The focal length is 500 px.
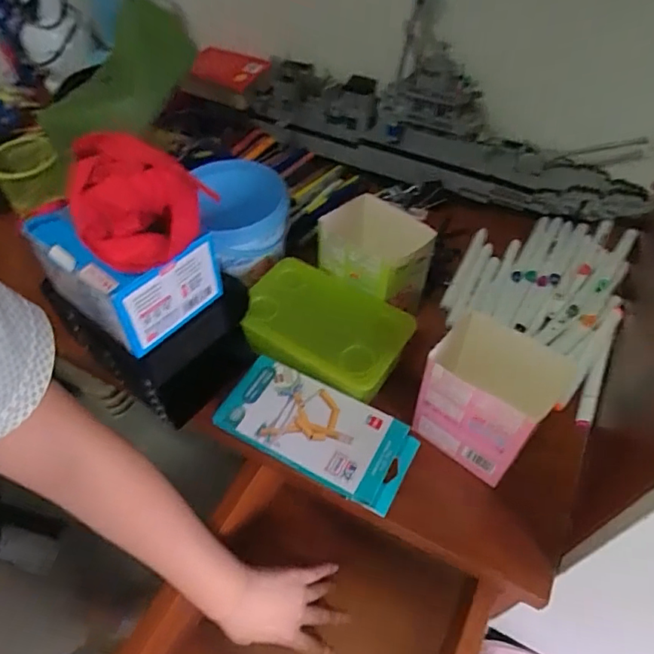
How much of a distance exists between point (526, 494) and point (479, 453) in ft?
0.234

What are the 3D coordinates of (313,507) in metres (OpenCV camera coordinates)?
(-0.016, 0.224, 0.626)

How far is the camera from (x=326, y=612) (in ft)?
1.778

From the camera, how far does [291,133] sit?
2.641 ft

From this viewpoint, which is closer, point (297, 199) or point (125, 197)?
point (125, 197)

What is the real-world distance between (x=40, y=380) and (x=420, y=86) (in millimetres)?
597

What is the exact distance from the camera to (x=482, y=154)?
706 mm

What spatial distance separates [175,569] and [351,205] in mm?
385

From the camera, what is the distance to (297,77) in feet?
2.520

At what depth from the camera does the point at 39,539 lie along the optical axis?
114.4 cm

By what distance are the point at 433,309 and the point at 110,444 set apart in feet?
1.292

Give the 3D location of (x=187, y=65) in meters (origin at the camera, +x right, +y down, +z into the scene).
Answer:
(-0.232, -0.433, 0.838)

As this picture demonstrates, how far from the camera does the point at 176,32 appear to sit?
80.8cm

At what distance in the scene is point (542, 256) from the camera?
64.9cm

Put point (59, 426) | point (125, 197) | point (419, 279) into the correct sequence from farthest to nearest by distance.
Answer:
point (419, 279) > point (125, 197) > point (59, 426)

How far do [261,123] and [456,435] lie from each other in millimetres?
601

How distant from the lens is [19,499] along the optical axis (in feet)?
3.558

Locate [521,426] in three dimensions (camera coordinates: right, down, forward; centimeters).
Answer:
(15.0, 7.7, 39.0)

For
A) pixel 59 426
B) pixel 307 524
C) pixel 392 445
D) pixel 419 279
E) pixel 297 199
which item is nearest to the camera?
pixel 59 426

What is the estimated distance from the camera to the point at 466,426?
43.7cm

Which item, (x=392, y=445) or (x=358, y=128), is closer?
(x=392, y=445)

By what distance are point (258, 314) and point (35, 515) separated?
0.950 metres

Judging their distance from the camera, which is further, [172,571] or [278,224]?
[278,224]
